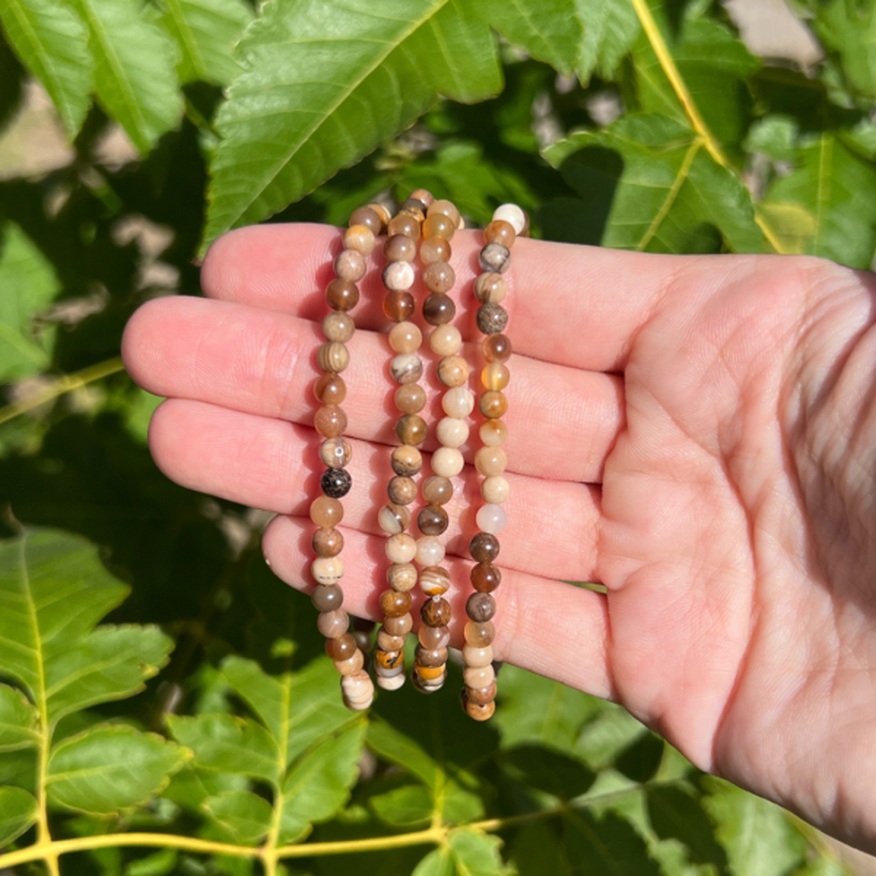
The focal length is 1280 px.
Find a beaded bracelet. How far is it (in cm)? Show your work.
Location: (489, 463)
Endpoints: (476, 717), (502, 205)
Apparent size = √((502 - 476)² + (717 - 205)²) = 513 px
True size ≈ 8.3 cm
Depth = focal length × true size / apparent size = 1280 × 8.3 / 513 = 20.7 cm
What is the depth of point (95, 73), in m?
0.181
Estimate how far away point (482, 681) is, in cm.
20.8
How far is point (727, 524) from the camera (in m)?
0.204
